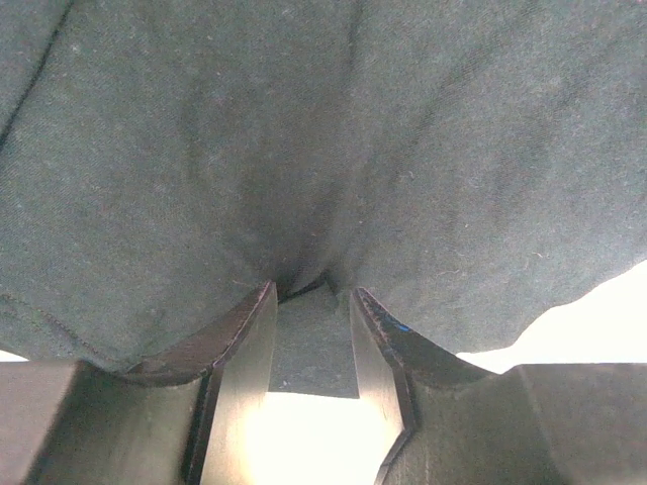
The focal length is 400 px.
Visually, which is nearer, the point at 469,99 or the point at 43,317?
the point at 469,99

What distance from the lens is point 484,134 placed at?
0.123 metres

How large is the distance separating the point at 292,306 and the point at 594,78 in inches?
5.06

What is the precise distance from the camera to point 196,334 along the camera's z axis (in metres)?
0.095

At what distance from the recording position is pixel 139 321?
165 mm

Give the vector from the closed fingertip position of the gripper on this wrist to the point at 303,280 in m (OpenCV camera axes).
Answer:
(-0.003, -0.005, 0.008)

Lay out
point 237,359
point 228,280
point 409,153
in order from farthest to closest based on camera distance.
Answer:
1. point 228,280
2. point 409,153
3. point 237,359

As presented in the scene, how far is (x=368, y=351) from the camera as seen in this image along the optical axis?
8.7cm

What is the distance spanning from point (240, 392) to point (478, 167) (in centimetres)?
10.2

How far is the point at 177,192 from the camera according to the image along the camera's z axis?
0.127m

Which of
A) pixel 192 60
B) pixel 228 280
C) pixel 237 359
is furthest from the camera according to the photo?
pixel 228 280

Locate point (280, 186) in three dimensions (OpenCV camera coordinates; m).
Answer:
(-0.011, -0.019, 0.129)

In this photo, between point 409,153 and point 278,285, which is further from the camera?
point 278,285

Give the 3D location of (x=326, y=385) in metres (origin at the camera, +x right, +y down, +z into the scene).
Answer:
(0.006, 0.073, 0.208)

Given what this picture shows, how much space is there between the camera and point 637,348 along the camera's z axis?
0.213 m

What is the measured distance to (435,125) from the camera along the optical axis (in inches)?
4.72

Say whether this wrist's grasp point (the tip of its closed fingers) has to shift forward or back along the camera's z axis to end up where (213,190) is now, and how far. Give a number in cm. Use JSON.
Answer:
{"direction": "back", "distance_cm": 2.1}

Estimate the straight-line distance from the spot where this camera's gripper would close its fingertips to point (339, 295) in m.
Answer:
0.020

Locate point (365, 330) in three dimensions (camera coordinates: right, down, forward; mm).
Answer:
(12, 21, 98)

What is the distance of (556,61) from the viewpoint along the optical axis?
0.362ft

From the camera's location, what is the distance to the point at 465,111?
0.118m

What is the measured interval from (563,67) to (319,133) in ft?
0.236

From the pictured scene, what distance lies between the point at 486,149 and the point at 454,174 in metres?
0.012

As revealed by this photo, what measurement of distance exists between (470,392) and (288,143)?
0.095 m

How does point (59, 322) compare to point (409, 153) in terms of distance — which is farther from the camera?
point (59, 322)

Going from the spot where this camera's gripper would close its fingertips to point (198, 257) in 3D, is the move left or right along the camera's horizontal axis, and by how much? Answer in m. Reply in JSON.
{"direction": "left", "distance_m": 0.042}

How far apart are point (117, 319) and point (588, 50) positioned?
0.615 ft
